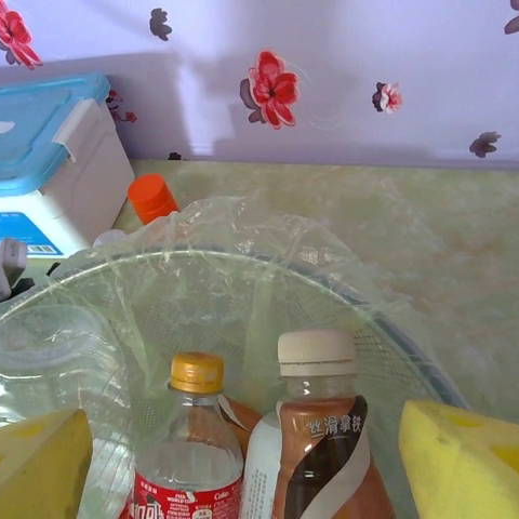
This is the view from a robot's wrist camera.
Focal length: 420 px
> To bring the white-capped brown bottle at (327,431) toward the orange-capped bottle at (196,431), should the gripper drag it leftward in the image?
yes
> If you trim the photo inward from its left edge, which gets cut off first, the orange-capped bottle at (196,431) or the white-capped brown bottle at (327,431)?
the orange-capped bottle
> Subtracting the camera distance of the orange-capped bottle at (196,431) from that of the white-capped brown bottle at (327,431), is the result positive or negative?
negative
